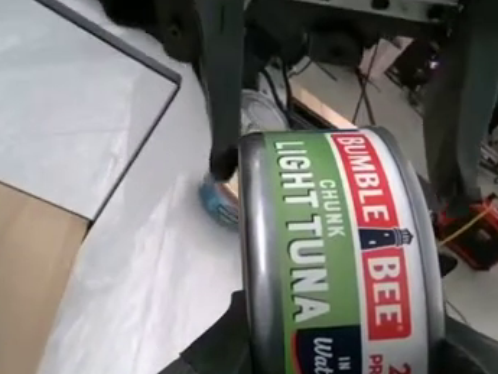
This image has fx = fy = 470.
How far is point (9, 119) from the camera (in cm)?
41.3
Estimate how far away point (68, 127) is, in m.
0.45
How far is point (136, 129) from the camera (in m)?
0.52
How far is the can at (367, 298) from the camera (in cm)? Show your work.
Actual span ≈ 3.5 cm
Opposite edges: (249, 308), (440, 293)
Apparent span = √((440 - 249)² + (308 - 293)²) = 192 px
Depth = focal length · actual span / apparent span = 470 · 3.5 / 192 = 8.6 cm
